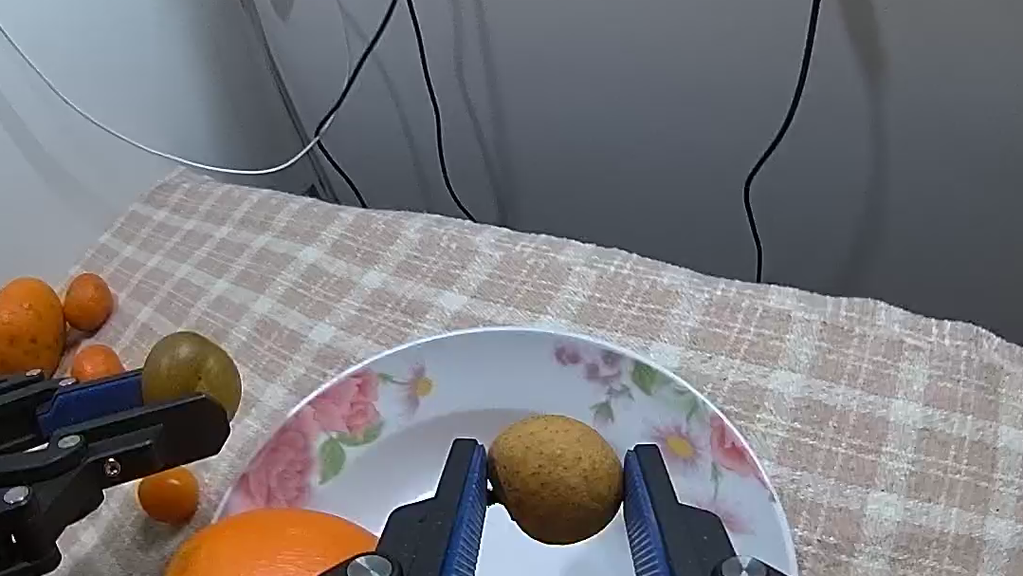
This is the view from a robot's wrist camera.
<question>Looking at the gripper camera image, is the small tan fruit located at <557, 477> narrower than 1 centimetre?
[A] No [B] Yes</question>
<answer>[A]</answer>
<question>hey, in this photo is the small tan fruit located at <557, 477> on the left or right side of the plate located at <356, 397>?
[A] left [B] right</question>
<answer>[B]</answer>
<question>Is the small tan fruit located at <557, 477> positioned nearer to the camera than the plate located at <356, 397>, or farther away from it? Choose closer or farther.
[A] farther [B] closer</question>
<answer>[B]</answer>
